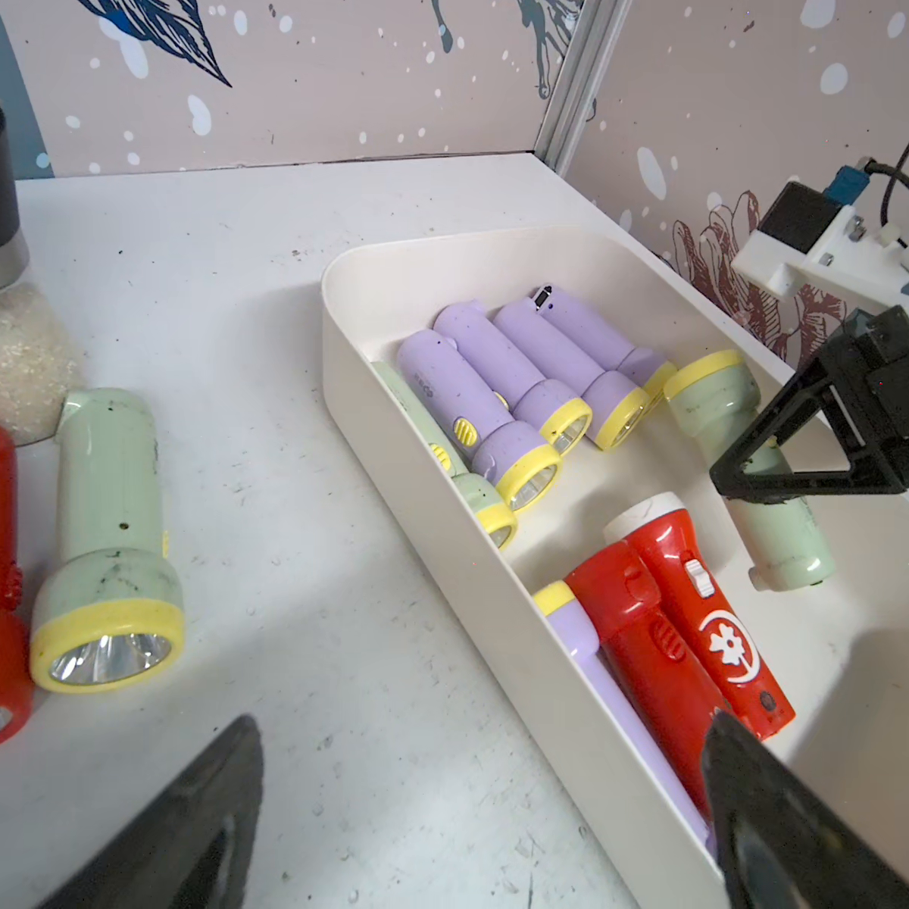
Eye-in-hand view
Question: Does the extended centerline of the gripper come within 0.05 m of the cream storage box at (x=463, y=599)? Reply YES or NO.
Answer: NO

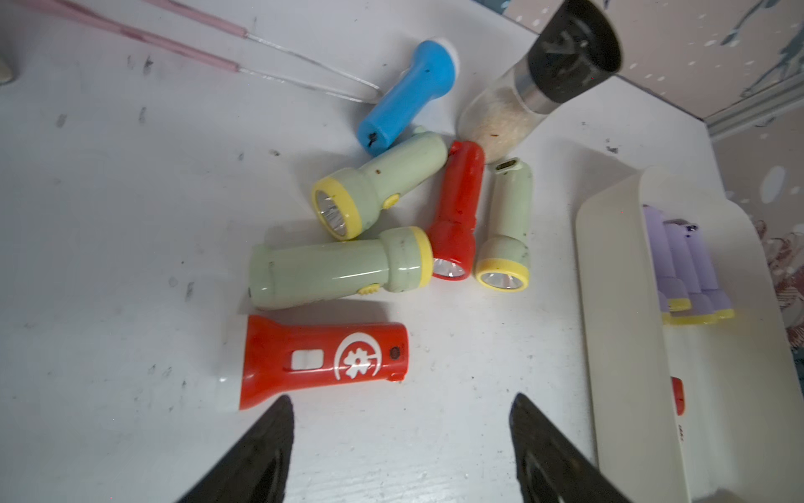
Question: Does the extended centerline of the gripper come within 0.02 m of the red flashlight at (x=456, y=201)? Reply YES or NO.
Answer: NO

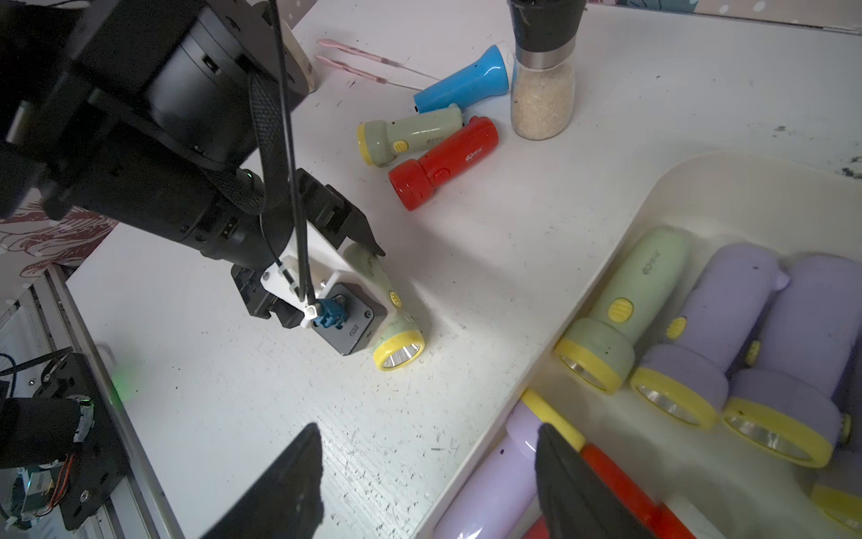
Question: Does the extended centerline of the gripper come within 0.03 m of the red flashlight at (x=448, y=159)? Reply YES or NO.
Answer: NO

